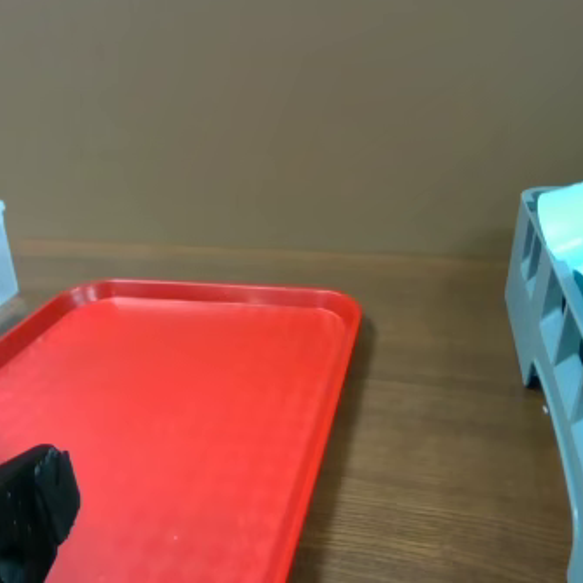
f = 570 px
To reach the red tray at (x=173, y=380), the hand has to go left.
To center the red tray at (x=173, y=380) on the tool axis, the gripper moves 12.8 cm to the left and 18.8 cm down.
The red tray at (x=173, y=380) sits 43.5 cm from the camera.
